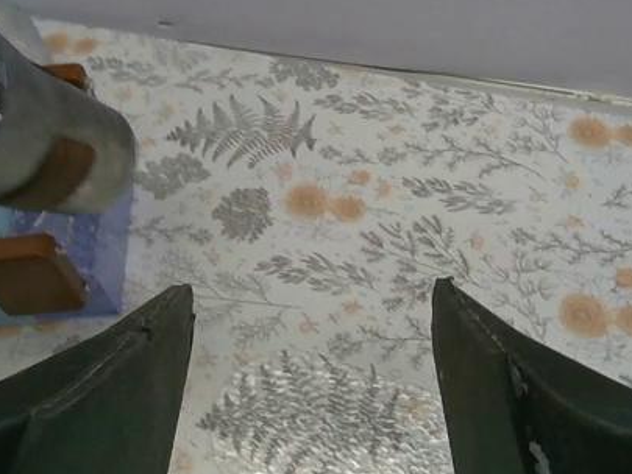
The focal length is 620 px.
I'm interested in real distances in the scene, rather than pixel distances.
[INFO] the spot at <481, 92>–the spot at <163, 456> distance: 58.8 cm
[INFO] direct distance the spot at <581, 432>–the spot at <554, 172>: 55.9 cm
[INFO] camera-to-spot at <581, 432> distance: 6.8 cm
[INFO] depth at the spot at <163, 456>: 12.7 cm
